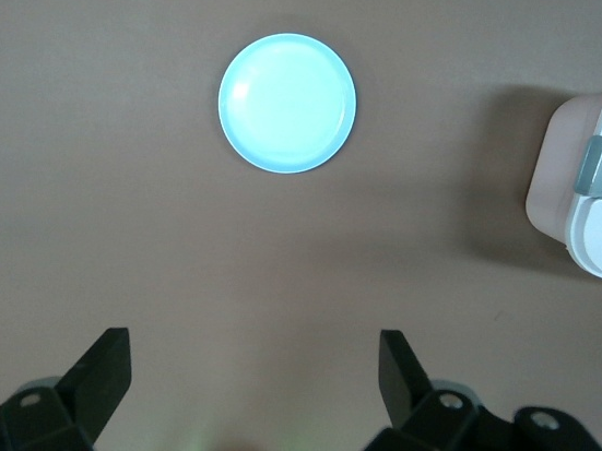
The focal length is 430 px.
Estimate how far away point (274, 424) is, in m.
0.667
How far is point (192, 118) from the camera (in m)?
0.591
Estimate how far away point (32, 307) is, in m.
0.636
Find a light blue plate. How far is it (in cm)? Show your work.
Location: (288, 90)
Edge pixels: (287, 34), (287, 173)
Span in pixels = 173 - 34 = 139 px
True span ≈ 18.5 cm
Distance = focal length · true span / span in pixels = 430 · 18.5 / 139 = 57.2 cm
